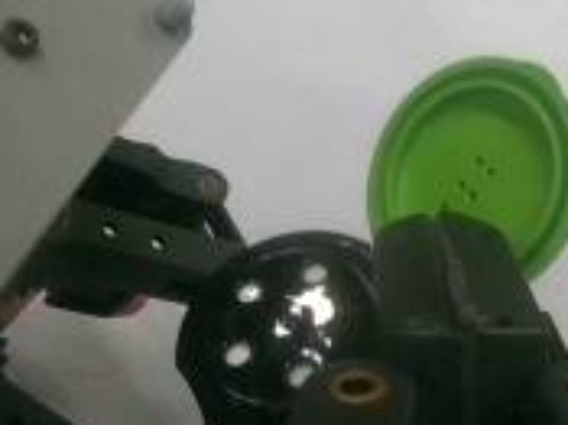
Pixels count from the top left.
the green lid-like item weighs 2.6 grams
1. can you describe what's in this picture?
a black gripper with hinged parts reaches in over a pale surface, with a shiny black rounded piece that has light spots on it near the middle. on the right, partly behind the gripper, is a round green lid-like thing with a raised rim and a few small dark holes. a flat grey panel with screws fills the top left corner.
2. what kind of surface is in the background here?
it's a plain, pale whitish surface.
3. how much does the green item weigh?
2.6 grams
4. Which of the two, point (x=37, y=72) or point (x=196, y=111), is further from the camera? Tell me briefly.
Probably point (x=196, y=111).
